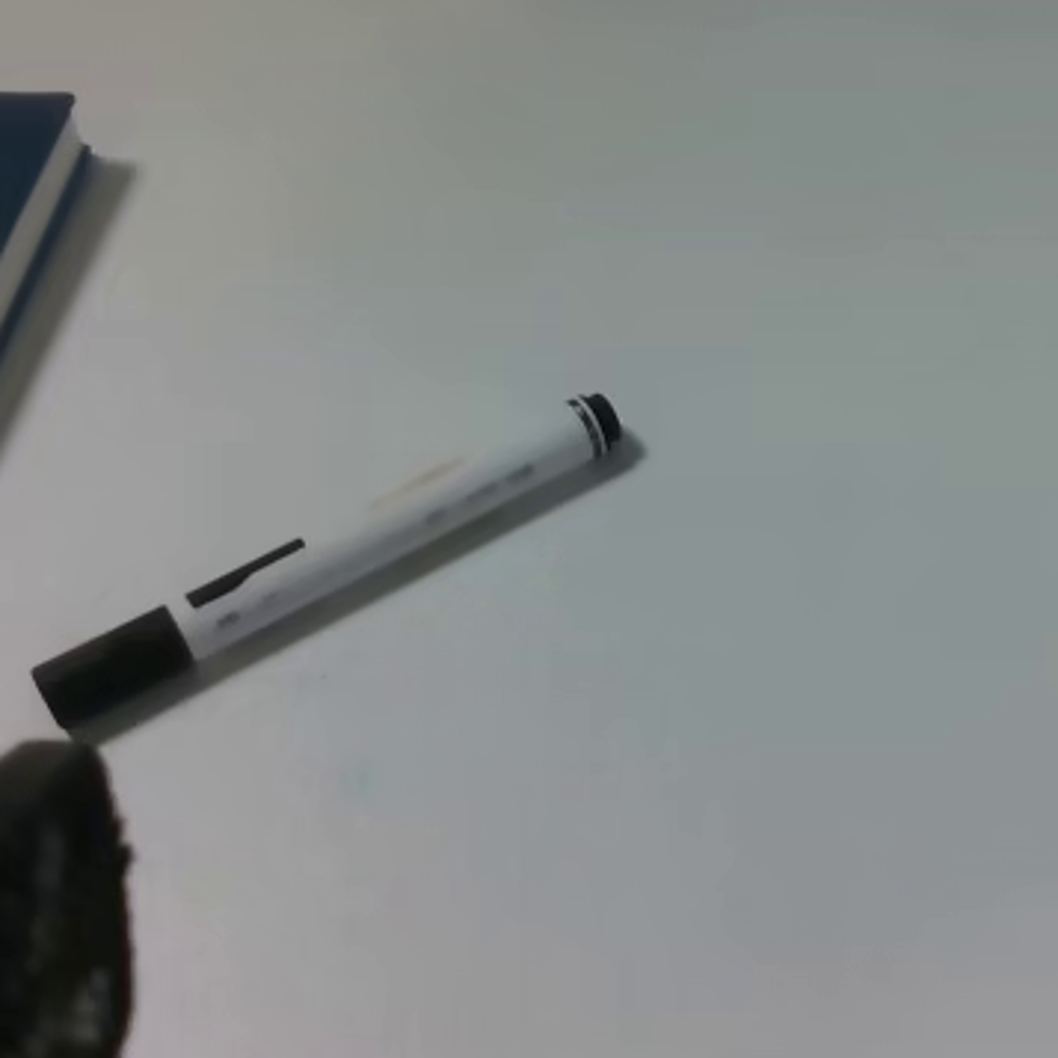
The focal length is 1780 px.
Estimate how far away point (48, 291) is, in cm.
48.1
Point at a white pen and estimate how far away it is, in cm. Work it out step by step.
Location: (164, 644)
Edges: (48, 701), (614, 416)
Size in pixels = √((614 − 48)² + (701 − 416)²) = 634 px
Real size ≈ 14.2 cm
Distance from the camera = focal length × real size / size in pixels = 1780 × 14.2 / 634 = 39.9 cm
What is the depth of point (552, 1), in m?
0.563
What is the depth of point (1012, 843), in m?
0.376
